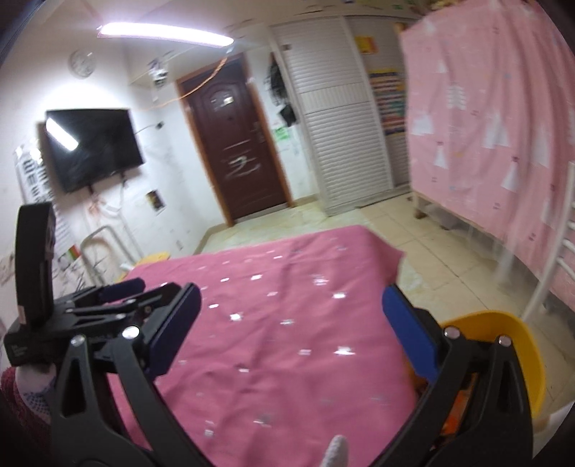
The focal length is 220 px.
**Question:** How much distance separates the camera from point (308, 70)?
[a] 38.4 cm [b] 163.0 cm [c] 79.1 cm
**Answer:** [b] 163.0 cm

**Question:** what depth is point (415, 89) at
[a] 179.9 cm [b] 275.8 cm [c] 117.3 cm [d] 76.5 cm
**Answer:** [c] 117.3 cm

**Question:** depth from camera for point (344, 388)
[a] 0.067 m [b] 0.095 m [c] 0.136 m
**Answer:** [c] 0.136 m

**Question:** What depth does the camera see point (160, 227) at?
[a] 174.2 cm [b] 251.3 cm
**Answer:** [a] 174.2 cm

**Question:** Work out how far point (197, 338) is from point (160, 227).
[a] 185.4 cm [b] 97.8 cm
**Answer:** [a] 185.4 cm

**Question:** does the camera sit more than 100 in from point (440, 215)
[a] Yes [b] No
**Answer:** [b] No

